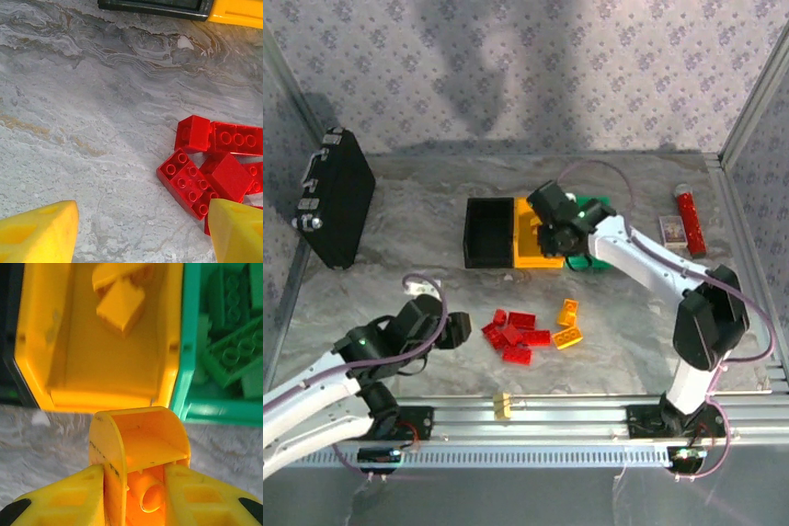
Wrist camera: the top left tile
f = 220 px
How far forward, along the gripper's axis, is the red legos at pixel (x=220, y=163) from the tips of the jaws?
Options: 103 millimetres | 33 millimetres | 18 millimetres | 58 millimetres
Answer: 103 millimetres
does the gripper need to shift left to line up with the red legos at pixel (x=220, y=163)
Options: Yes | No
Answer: No
